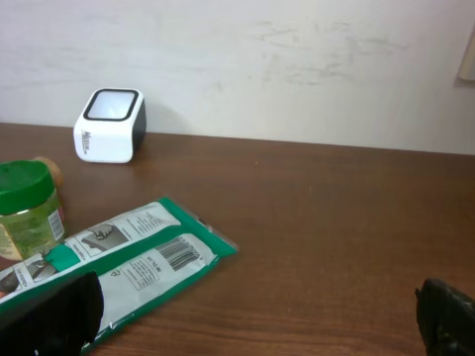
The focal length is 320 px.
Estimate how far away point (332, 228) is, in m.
0.398
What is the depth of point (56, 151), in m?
0.541
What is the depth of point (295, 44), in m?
0.540
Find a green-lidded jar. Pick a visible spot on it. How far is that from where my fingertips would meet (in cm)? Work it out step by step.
Where the fingertips would meet: pixel (250, 294), depth ≈ 9.5 cm
Green-lidded jar: pixel (11, 188), depth ≈ 28.6 cm
Ahead = object depth - fingertip depth = 28.6 - 9.5 = 19.1 cm
Right of the fingertips ≈ -21.6 cm
Down from the fingertips ≈ -2.5 cm
Distance = √(ahead² + right² + down²) = √(19.1² + (-21.6)² + (-2.5)²) = 28.9 cm
